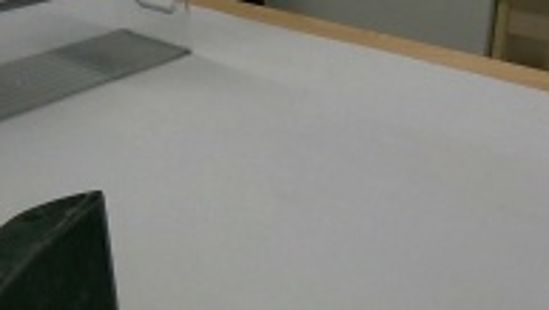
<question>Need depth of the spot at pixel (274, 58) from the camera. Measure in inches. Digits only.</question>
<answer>19.9</answer>
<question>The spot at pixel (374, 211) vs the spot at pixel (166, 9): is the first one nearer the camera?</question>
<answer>Yes.</answer>
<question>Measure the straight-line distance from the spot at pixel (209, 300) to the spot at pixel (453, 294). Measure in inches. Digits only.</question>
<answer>3.9</answer>
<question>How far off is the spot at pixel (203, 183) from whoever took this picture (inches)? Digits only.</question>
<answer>13.1</answer>
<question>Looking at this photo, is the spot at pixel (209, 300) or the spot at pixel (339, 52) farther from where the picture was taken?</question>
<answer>spot at pixel (339, 52)</answer>
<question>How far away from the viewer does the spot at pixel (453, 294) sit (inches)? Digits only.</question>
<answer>9.6</answer>
